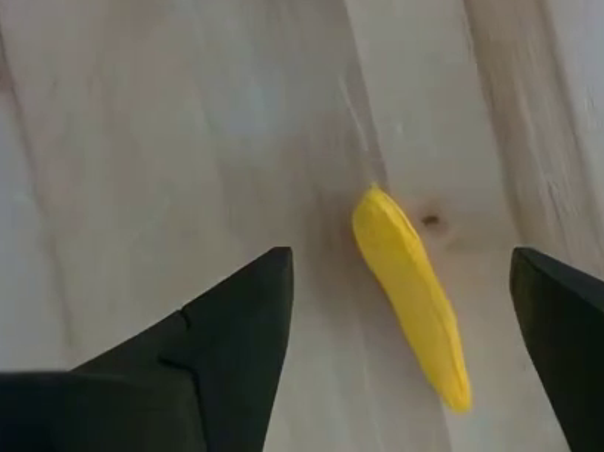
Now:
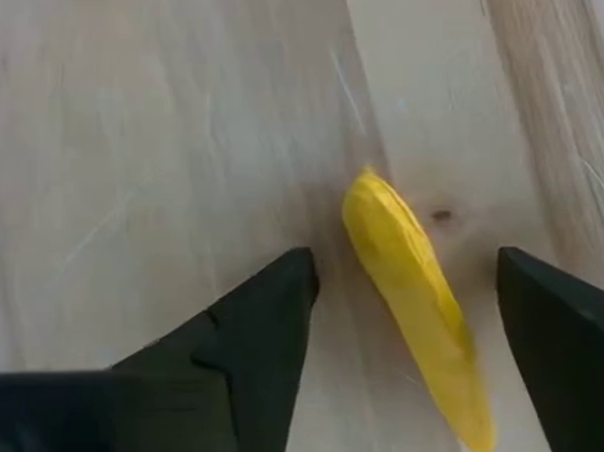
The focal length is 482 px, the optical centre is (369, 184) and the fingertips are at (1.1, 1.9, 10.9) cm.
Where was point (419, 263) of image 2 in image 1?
[414, 261]
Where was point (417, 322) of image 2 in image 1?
[411, 308]
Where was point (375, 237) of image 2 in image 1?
[378, 240]
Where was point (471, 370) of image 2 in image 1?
[455, 345]
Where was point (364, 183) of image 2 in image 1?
[370, 196]
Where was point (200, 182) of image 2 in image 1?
[230, 192]
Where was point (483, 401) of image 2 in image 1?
[463, 369]
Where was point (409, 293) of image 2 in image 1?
[405, 284]
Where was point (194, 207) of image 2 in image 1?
[225, 213]
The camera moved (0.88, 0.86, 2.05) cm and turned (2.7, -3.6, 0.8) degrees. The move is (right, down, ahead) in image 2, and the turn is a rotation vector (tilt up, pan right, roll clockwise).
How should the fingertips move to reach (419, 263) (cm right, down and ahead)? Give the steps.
Match in image 1: (414, 261)
Lens distortion: small
With the camera's turn undone = (414, 261) rotated by (-2.7, 3.6, -0.8) degrees = (447, 284)
Shift in x = 447 − 419 = 28 px
Pixels from centre = 447 − 369 = 78 px
Depth = (focal length × move right − pixels from centre × move ahead) ÷ shift = (482 × 0.88 − 78 × 2.05) ÷ 28 = (424.16 − 159.9) ÷ 28 = 264.26 ÷ 28 = 9.4 cm
Right of the camera = (x − centre x) × depth ÷ focal length = (419 − 369) × 9.4 ÷ 482 = 1.0 cm
Down from the camera = (y − centre y) × depth ÷ focal length = (263 − 184) × 9.4 ÷ 482 = 1.5 cm
Offset = (right, down, depth) − fingertips = (1.0, 1.5, 9.4) − (1.1, 1.9, 10.9) = (-0.1, -0.4, -1.5) cm
If I closed now, would that point be between the fingertips? yes
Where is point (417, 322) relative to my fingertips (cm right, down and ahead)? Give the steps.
Match in image 1: (411, 308)
Lens distortion: small
With the camera's turn undone = (411, 308) rotated by (-2.7, 3.6, -0.8) degrees = (444, 333)
Shift in x = 444 − 417 = 27 px
Pixels from centre = 444 − 369 = 75 px
Depth = (focal length × move right − pixels from centre × move ahead) ÷ shift = (482 × 0.88 − 75 × 2.05) ÷ 27 = (424.16 − 153.75) ÷ 27 = 270.41 ÷ 27 = 10.0 cm
Right of the camera = (x − centre x) × depth ÷ focal length = (417 − 369) × 10.0 ÷ 482 = 1.0 cm
Down from the camera = (y − centre y) × depth ÷ focal length = (322 − 184) × 10.0 ÷ 482 = 2.9 cm
Offset = (right, down, depth) − fingertips = (1.0, 2.9, 10.0) − (1.1, 1.9, 10.9) = (-0.1, 1.0, -0.9) cm
If I closed now, would that point be between the fingertips? yes
